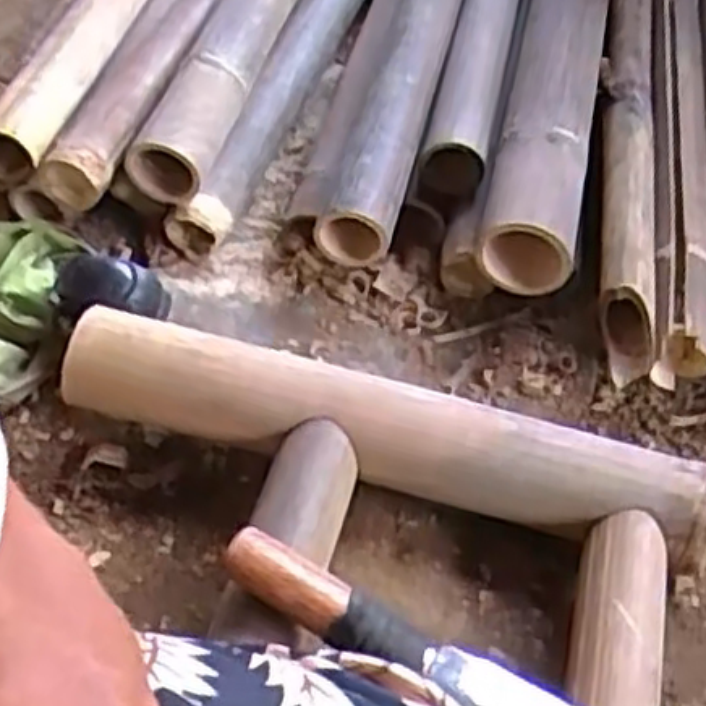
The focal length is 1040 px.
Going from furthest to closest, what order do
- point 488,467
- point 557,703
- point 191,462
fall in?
1. point 191,462
2. point 488,467
3. point 557,703

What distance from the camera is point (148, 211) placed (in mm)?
922

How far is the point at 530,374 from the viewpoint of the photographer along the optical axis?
0.87 meters

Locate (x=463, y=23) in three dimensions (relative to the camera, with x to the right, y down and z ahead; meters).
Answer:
(0.113, -0.335, 1.041)

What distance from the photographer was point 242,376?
751 mm

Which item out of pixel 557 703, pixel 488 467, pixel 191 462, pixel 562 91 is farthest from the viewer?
pixel 562 91

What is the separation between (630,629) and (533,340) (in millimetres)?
295

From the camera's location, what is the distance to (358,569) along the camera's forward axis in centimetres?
74.7

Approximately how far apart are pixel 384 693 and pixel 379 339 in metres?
0.41

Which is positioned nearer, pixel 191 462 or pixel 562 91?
pixel 191 462

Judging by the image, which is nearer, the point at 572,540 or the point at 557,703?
the point at 557,703

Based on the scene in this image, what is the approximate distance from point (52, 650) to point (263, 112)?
0.82 metres

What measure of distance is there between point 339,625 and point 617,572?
0.629 ft

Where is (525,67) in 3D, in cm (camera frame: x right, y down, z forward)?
(17.1, -28.3, 101.4)

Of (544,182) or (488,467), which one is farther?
(544,182)

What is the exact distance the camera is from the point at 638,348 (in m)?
0.81

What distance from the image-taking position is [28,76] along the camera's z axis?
35.84 inches

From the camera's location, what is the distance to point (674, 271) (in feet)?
2.86

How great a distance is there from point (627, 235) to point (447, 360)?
0.595 ft

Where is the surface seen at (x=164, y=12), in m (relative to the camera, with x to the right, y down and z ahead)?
(-0.198, -0.358, 1.084)

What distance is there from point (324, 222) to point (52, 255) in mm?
231

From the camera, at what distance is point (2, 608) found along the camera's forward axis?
24.8 centimetres

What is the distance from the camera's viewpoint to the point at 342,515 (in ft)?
2.40
